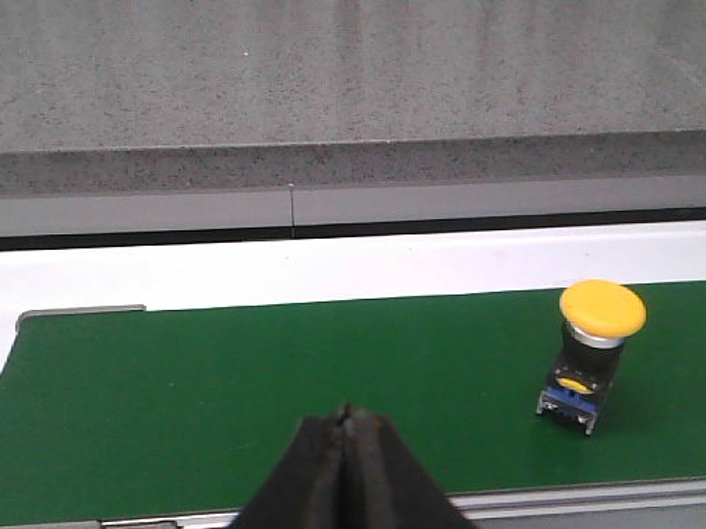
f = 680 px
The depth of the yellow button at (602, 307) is 0.331 m.
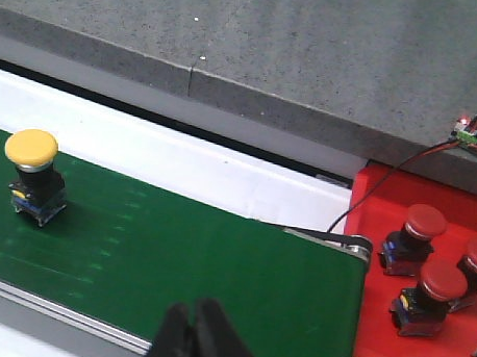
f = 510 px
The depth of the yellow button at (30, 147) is 0.381 m.
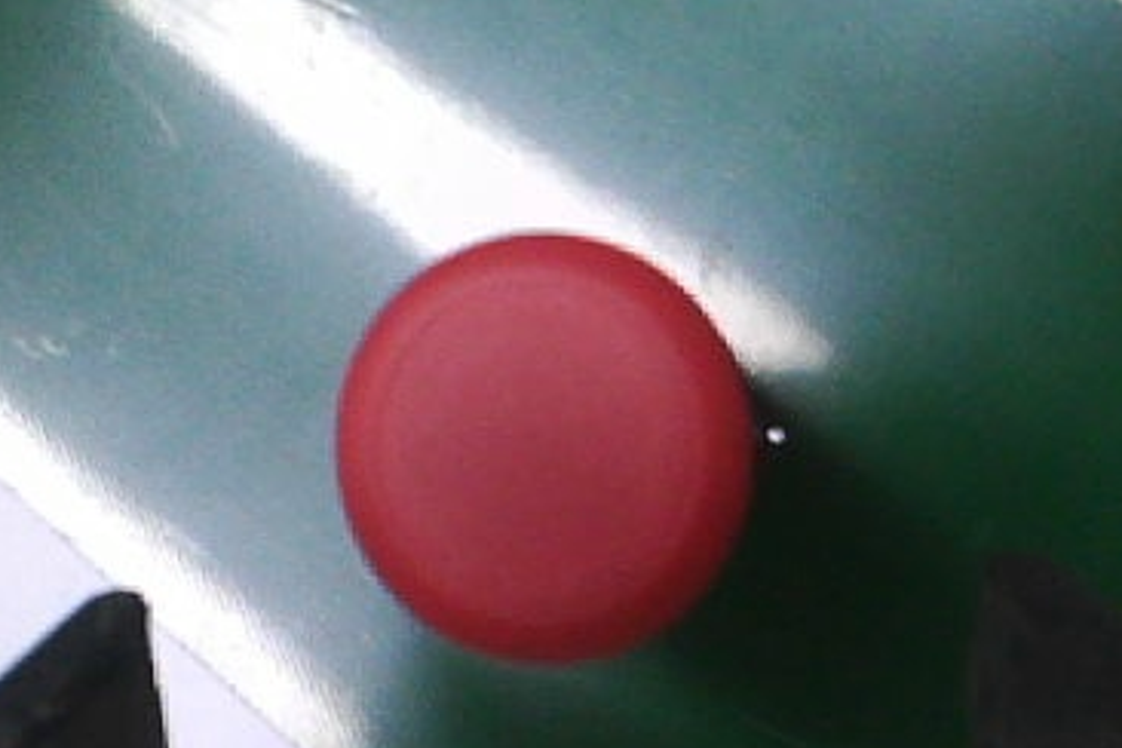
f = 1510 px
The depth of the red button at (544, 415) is 0.133 m.
